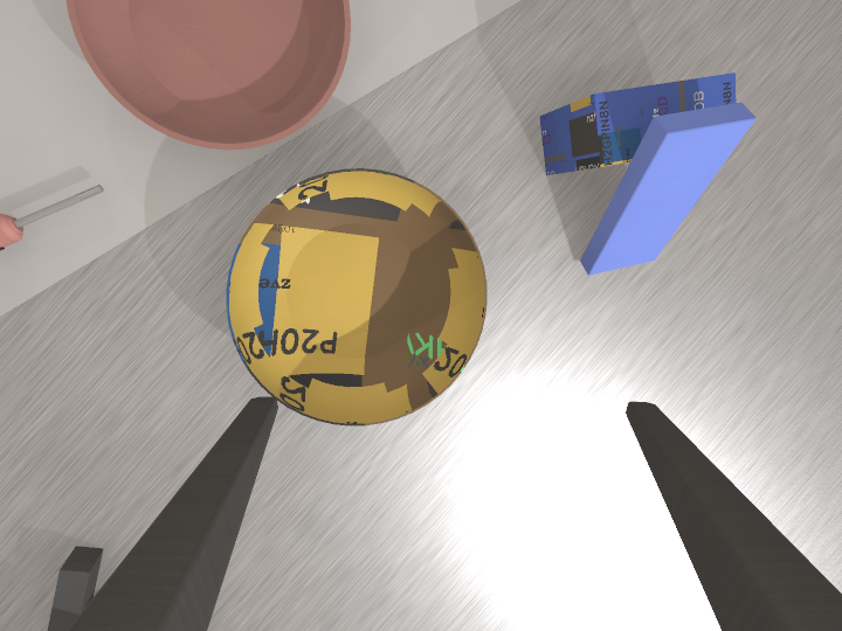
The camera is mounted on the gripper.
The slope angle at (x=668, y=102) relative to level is 0°.
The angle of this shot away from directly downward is 17°.
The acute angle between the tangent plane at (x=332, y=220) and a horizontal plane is 33°.
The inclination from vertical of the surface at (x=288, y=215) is 40°.
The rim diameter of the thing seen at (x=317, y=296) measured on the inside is 11.8 cm.
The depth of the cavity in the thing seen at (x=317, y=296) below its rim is 3.3 cm.
